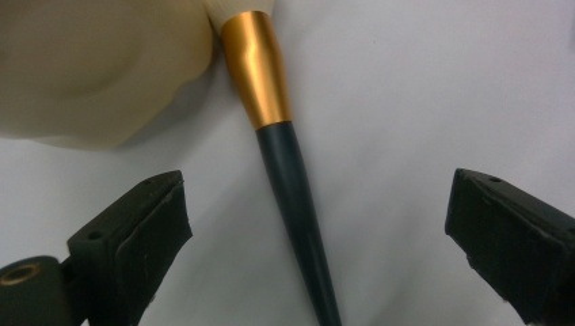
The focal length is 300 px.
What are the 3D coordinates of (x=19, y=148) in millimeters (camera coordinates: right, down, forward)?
(-126, -7, 137)

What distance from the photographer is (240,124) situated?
141 millimetres

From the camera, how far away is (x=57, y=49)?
0.238ft

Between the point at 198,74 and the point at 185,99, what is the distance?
0.046 ft

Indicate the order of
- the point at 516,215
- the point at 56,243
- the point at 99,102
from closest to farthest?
the point at 516,215 → the point at 99,102 → the point at 56,243

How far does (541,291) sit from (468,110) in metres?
0.105

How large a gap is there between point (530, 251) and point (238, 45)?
0.378 feet

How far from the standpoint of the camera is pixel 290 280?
0.134m

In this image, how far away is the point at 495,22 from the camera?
5.88 inches

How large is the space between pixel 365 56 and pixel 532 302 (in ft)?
0.387

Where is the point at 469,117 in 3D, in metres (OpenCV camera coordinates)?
(0.090, -0.022, 0.144)

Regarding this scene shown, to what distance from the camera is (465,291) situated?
136 mm

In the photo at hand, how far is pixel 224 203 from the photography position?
0.137m

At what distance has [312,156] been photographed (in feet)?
0.460

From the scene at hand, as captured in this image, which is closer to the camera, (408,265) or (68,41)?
(68,41)

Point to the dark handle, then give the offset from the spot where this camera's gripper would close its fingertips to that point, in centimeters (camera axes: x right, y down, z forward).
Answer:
(292,189), offset (-0.8, 0.4, 1.0)

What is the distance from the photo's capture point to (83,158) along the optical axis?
0.452 feet

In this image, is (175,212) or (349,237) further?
(349,237)
